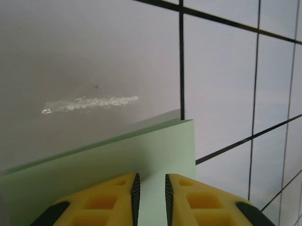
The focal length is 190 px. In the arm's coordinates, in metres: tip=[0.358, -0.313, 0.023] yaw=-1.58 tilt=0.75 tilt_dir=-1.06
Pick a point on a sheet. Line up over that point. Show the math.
Sheet: at (118, 160)
Where the gripper would land: (141, 175)
Gap right in the picture ≈ -0.014 m
Gap up in the picture ≈ 0.011 m
Picture right, in the arm's axes = (cos(yaw), sin(yaw)) = (cos(-1.58), sin(-1.58)) = (-0.009, -1.000)
Picture up, in the arm's axes = (-sin(yaw), cos(yaw)) = (1.000, -0.009)
Move = gap right × picture right + gap up × picture up = -0.014 × (-0.009, -1.000) + 0.011 × (1.000, -0.009) = (0.011, 0.014) m
Target = tip + move = (0.358, -0.313) + (0.011, 0.014) = (0.369, -0.299) m
Distance to move = √(0.011² + 0.014²) = 0.018 m
Lined up before moving (within 0.02 m)? 0.018 < 0.02, so yes
